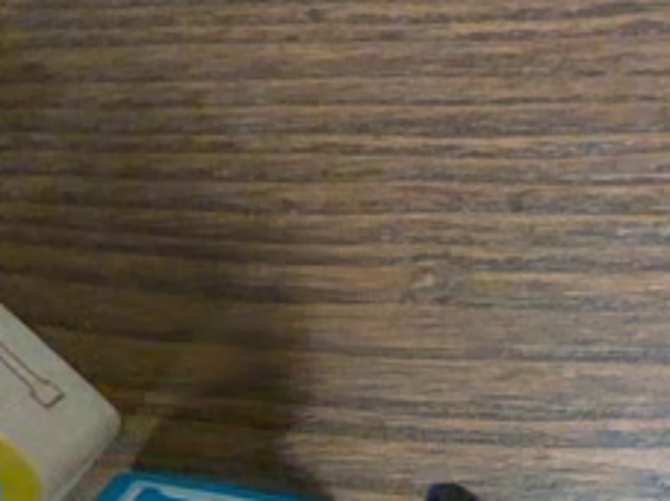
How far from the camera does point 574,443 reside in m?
0.124

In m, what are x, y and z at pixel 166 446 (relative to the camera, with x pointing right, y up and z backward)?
(-0.022, -0.026, -0.126)

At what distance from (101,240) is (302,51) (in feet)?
0.119

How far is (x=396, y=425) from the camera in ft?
0.410

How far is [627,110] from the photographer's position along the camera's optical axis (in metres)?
0.123

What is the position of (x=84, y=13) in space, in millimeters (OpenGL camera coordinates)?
(-34, 32, -124)

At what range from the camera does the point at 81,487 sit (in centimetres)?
12.5

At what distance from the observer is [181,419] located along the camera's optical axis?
126mm

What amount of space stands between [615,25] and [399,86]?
0.088ft

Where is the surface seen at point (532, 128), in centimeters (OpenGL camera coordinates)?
(2.4, 1.5, -12.3)

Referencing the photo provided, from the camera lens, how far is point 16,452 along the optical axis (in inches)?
3.76

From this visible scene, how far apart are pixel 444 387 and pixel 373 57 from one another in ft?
0.140

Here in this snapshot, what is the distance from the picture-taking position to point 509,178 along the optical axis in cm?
12.3

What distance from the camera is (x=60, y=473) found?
0.335 ft

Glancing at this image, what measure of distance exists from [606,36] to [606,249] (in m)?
0.026

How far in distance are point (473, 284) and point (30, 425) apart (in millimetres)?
57

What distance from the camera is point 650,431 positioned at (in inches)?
4.88
